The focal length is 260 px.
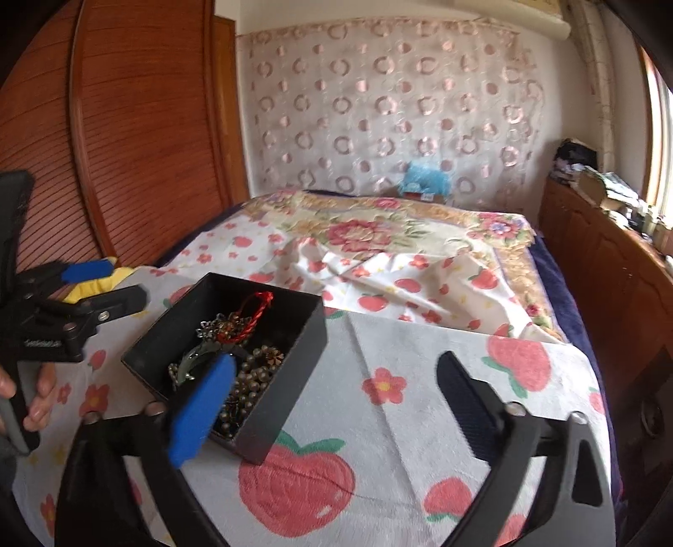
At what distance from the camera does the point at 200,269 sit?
2.420 feet

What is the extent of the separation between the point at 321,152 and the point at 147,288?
185.8cm

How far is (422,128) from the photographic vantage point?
5.068 feet

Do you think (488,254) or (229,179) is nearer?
(488,254)

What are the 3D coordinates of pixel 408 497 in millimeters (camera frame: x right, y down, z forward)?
(47, 137, 118)

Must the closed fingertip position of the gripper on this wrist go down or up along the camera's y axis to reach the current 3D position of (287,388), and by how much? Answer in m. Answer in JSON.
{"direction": "down", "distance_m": 0.034}

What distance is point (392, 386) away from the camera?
0.191 metres

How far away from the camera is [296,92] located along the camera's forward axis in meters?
1.587

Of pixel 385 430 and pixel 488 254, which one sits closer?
pixel 385 430

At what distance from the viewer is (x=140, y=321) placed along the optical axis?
0.856ft

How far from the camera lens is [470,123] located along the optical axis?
54.30 inches

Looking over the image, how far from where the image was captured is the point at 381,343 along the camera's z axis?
0.228 m

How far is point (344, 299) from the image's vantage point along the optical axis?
25.45 inches

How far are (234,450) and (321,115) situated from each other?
206.7 cm

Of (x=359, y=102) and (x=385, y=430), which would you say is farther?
(x=359, y=102)

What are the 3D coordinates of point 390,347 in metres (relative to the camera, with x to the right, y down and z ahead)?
(0.049, 0.057, 0.223)

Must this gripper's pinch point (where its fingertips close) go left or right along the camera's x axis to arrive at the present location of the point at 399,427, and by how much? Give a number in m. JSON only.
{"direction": "right", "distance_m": 0.045}

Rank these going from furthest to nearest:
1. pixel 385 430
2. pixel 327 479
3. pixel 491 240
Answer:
pixel 491 240, pixel 385 430, pixel 327 479

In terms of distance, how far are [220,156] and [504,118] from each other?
1.833 m

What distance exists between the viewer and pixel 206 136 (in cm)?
97.9

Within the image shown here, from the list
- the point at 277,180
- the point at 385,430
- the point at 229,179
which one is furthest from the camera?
the point at 277,180

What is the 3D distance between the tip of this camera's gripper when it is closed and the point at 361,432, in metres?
0.079

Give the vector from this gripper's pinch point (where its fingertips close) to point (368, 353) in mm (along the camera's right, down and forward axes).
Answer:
(28, 24, 91)

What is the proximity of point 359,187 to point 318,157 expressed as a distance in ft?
1.333

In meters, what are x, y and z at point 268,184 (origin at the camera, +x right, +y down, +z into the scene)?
(-0.592, -0.879, 2.140)

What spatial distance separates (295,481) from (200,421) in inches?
4.10

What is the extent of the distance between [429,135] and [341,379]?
190.1cm
